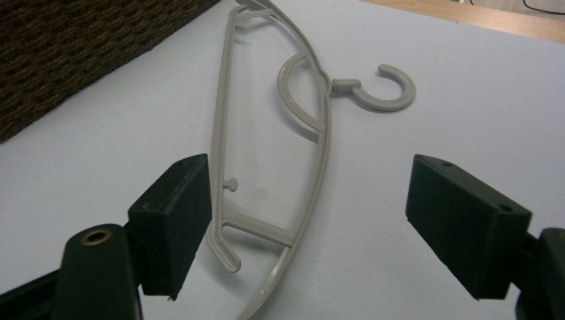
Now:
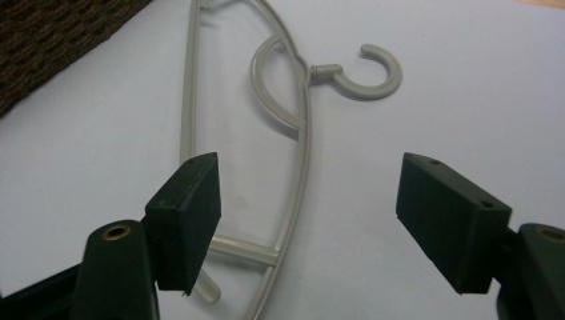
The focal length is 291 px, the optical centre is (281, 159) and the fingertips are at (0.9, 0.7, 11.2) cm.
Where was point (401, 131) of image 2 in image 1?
[414, 140]
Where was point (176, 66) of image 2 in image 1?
[210, 74]
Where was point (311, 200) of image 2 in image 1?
[327, 195]
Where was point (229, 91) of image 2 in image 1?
[257, 98]
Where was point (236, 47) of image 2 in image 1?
[265, 61]
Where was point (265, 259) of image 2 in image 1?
[283, 239]
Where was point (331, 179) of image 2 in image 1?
[347, 177]
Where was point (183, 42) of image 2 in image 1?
[217, 55]
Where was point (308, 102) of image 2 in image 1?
[329, 110]
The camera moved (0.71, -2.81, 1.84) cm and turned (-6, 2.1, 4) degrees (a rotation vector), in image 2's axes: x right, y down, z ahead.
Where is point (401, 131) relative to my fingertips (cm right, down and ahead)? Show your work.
Same point in image 1: (414, 140)
Lens distortion: small
Corrected for the turn = (414, 140) rotated by (6, -2.1, -4) degrees = (400, 101)
Disparity in y = 101 - 131 = -30 px
Pixels from centre = 101 - 159 = -58 px
Depth = (focal length × move down - pixels from centre × move ahead) / disparity = (291 × (-2.81) - (-58) × 1.84) / (-30) = (-817.71 - (-106.72)) / (-30) = -710.99 / (-30) = 23.7 cm
Right of the camera = (x - centre x) × depth / focal length = (401 - 281) × 23.7 / 291 = 9.8 cm
Down from the camera = (y - centre y) × depth / focal length = (131 - 159) × 23.7 / 291 = -2.3 cm
From the fingertips = (right, down, depth) - fingertips = (9.8, -2.3, 23.7) - (0.9, 0.7, 11.2) = (8.9, -3.0, 12.5) cm
Is that point where the fingertips would close? no
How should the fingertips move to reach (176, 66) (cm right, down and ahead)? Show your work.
Same point in image 1: (210, 74)
Lens distortion: small
Corrected for the turn = (210, 74) rotated by (6, -2.1, -4) degrees = (189, 45)
Disparity in y = 45 - 66 = -21 px
Pixels from centre = 45 - 159 = -114 px
Depth = (focal length × move down - pixels from centre × move ahead) / disparity = (291 × (-2.81) - (-114) × 1.84) / (-21) = (-817.71 - (-209.76)) / (-21) = -607.95 / (-21) = 29.0 cm
Right of the camera ≈ -10.6 cm
Down from the camera ≈ -9.4 cm
From the fingertips = (right, down, depth) - fingertips = (-10.6, -9.4, 29.0) - (0.9, 0.7, 11.2) = (-11.5, -10.1, 17.8) cm
Is that point where the fingertips would close? no
